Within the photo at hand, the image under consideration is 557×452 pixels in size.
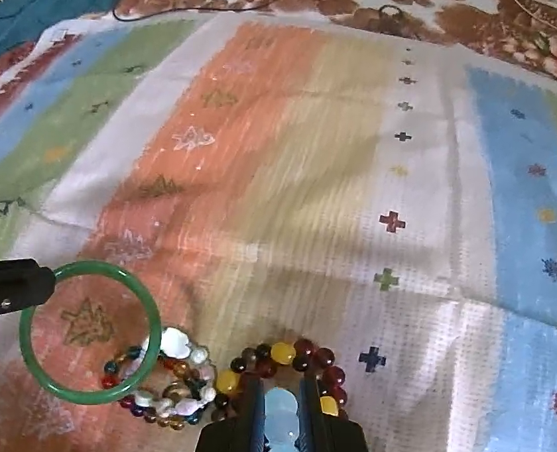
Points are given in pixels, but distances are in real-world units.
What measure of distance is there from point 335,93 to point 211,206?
0.200m

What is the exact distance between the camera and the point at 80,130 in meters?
0.398

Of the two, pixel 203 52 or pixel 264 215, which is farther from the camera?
pixel 203 52

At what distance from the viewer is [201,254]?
0.290 metres

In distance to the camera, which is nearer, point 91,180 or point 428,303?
point 428,303

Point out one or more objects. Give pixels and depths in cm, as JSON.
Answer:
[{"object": "white flower", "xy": [175, 342], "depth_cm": 23.8}]

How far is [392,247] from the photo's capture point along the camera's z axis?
28.3 cm

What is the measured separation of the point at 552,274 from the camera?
26.9cm

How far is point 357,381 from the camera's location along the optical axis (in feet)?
0.734

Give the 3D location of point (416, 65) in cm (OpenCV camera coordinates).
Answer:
(17.4, -21.3, 47.8)

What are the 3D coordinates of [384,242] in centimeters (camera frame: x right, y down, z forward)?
(7.6, 1.1, 28.8)

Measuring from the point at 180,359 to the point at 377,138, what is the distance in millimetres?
260

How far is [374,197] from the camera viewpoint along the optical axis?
1.041ft

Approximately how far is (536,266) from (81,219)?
0.371 meters

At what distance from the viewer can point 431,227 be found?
296 millimetres

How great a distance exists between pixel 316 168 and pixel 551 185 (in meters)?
0.235

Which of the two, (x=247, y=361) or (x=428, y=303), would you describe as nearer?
(x=247, y=361)

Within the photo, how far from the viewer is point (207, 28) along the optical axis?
54.5cm
